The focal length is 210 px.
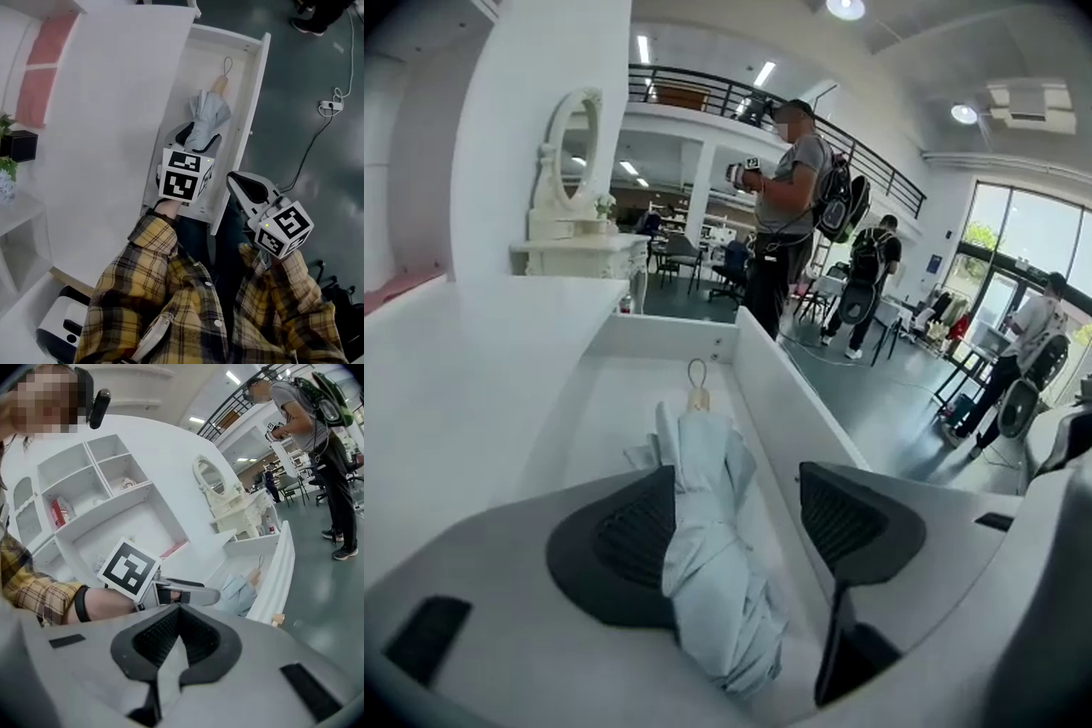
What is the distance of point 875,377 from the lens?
82.84 inches

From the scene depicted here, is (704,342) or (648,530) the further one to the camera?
(704,342)

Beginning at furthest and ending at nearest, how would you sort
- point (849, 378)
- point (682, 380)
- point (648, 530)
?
point (849, 378) → point (682, 380) → point (648, 530)

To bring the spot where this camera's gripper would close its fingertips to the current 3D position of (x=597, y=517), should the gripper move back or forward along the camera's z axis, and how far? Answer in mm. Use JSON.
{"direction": "back", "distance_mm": 64}

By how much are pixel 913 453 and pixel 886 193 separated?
17.047ft

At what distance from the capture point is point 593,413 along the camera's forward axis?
0.827 ft

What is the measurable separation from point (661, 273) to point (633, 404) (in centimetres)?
386.7

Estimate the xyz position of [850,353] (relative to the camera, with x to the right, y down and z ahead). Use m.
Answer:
(1.420, -0.124, 2.276)

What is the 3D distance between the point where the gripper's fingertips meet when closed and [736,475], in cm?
8.4

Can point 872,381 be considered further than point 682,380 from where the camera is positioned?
Yes

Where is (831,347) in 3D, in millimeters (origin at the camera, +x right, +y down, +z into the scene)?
(1279, -205, 2510)

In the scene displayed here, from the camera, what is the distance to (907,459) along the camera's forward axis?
46.80 inches

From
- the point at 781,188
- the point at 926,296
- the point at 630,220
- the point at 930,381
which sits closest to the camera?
the point at 781,188

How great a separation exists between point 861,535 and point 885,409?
212.2 centimetres

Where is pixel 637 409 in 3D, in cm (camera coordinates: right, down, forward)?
(-12.2, 6.2, 27.6)

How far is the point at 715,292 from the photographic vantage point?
9.633 ft

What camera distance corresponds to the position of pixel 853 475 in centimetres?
6.3

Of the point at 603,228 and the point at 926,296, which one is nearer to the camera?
the point at 603,228

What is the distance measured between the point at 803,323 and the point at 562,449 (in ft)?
10.406

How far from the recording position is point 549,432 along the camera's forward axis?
8.14 inches

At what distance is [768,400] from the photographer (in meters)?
0.269

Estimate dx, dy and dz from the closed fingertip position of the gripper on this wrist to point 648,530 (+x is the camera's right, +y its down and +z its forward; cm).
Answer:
(-4.2, 0.7, -4.5)

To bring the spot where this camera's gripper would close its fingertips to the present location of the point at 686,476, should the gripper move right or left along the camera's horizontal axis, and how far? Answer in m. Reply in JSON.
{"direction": "left", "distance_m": 0.047}

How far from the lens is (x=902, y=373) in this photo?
2.380 meters

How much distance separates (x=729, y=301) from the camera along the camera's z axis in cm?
294.0

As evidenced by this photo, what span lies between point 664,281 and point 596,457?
3511 mm

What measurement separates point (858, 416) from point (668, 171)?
5.481 metres
